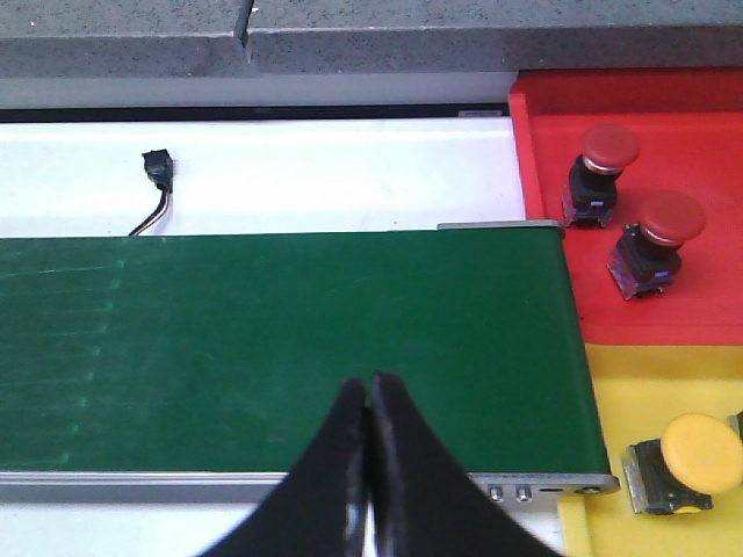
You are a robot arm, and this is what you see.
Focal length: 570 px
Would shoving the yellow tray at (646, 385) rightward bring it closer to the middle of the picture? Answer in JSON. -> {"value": "no"}
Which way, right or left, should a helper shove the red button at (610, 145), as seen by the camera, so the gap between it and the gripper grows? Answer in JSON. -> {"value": "right"}
